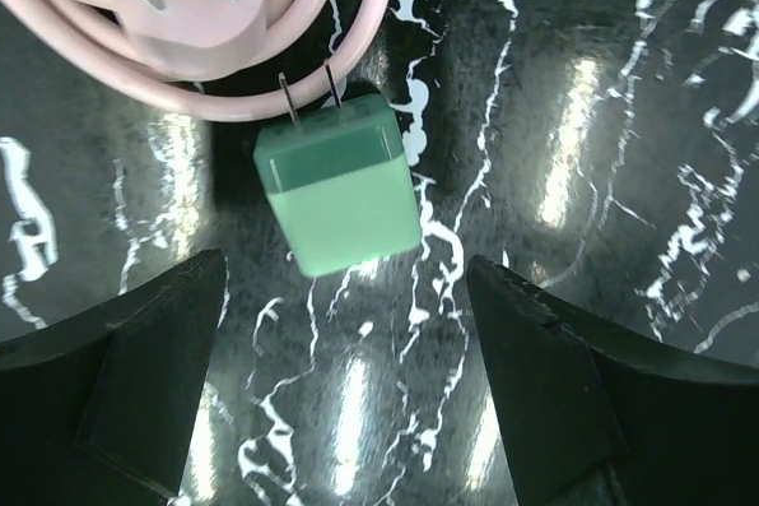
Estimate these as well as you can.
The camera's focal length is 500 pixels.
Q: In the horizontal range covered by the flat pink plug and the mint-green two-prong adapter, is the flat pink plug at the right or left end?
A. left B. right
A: A. left
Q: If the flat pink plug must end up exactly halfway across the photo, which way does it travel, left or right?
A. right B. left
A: A. right
